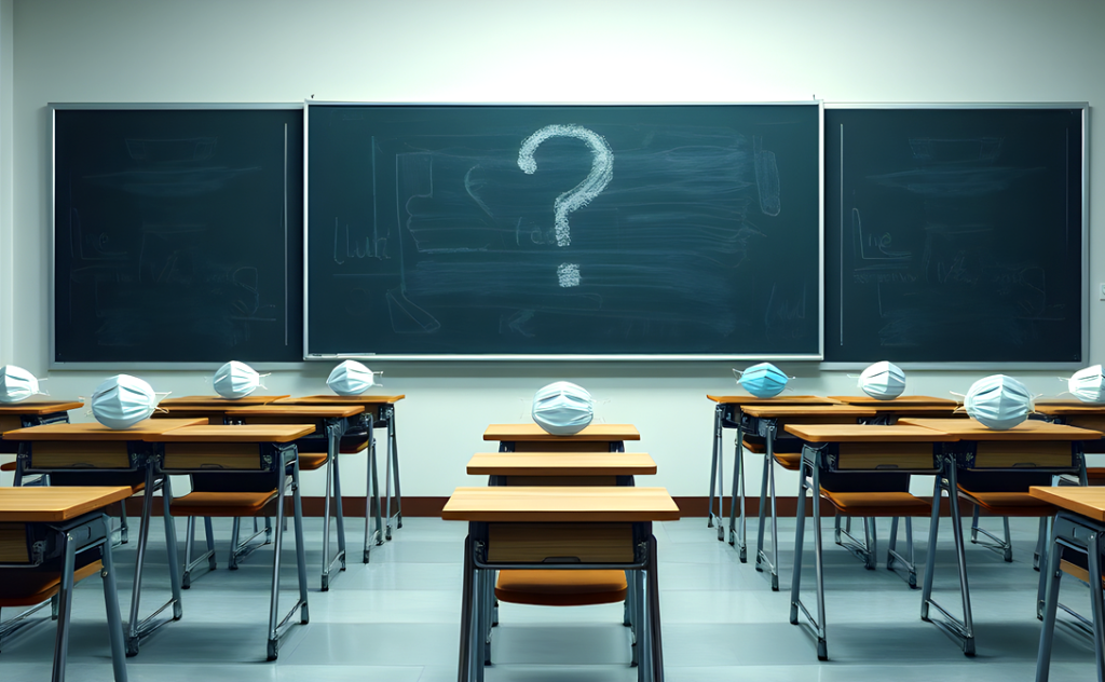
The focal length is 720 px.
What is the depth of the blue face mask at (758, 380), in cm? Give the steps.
Edge pixels: (737, 379), (789, 379)
True size ≈ 28.3 cm
Size in pixels = 789 - 737 = 52 px
Depth = focal length · true size / size in pixels = 720 · 28.3 / 52 = 391.8 cm
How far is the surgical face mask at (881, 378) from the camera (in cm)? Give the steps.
Edge pixels: (857, 382), (905, 382)
True size ≈ 24.2 cm
Size in pixels = 905 - 857 = 48 px
Depth = focal length · true size / size in pixels = 720 · 24.2 / 48 = 363.0 cm
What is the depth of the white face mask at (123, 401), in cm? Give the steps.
Edge pixels: (91, 400), (156, 400)
True size ≈ 23.2 cm
Size in pixels = 156 - 91 = 65 px
Depth = focal length · true size / size in pixels = 720 · 23.2 / 65 = 257.0 cm
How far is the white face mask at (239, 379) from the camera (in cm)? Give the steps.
Edge pixels: (213, 380), (259, 380)
True size ≈ 24.2 cm
Size in pixels = 259 - 213 = 46 px
Depth = focal length · true size / size in pixels = 720 · 24.2 / 46 = 378.8 cm
